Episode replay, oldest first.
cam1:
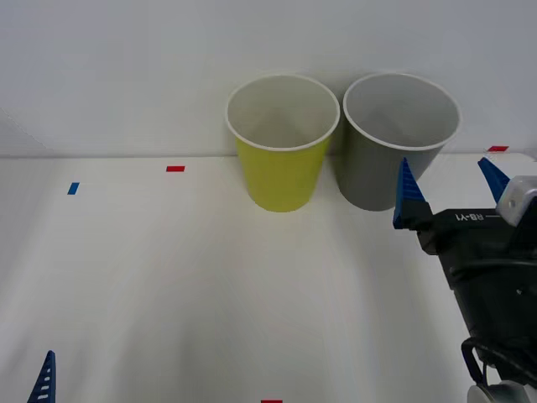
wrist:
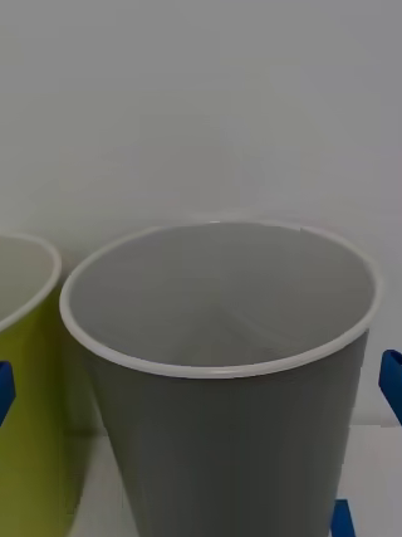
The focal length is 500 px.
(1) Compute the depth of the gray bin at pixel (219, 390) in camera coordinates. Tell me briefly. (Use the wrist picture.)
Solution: 247 mm or so.
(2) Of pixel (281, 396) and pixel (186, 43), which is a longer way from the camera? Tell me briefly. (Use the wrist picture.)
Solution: Pixel (186, 43), by depth.
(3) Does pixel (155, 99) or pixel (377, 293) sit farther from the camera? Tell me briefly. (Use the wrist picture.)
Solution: Looks like pixel (155, 99).
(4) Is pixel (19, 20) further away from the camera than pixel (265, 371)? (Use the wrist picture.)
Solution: Yes.
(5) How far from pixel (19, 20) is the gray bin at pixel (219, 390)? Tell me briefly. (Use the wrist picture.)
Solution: Roughly 304 mm.
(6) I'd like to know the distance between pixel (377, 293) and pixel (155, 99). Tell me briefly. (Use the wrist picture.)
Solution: My estimate is 219 mm.
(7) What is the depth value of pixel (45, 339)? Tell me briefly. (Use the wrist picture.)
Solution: I'd say 339 mm.
